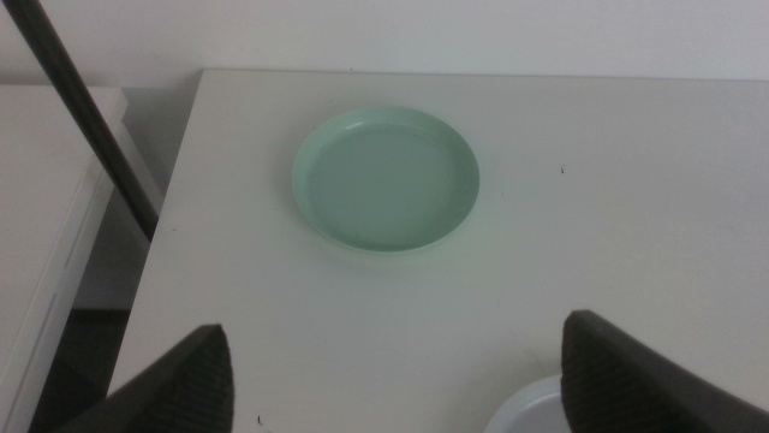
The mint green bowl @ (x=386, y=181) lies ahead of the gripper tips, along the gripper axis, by 43.6 cm.
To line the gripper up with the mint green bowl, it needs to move 0.1 cm left.
